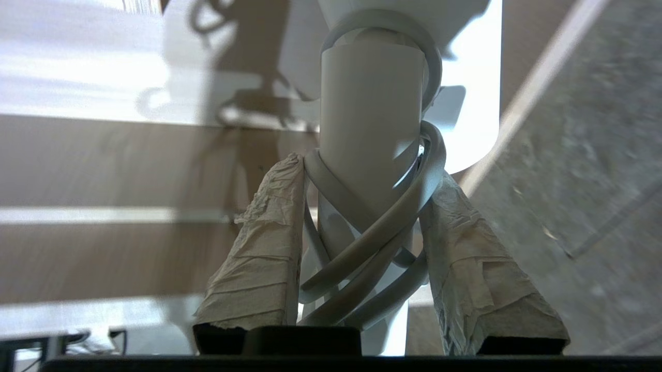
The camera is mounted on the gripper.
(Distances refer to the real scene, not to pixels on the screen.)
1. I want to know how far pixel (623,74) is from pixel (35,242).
51.7 centimetres
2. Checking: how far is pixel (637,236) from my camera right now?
28.0 centimetres
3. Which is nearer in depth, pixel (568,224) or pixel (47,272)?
pixel (47,272)
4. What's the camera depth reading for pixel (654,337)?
27.0 centimetres
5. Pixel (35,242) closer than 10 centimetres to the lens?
no
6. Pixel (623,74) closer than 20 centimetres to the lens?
no
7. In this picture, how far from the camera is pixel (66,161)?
31.6 centimetres
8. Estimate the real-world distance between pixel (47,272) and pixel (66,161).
11.1 centimetres
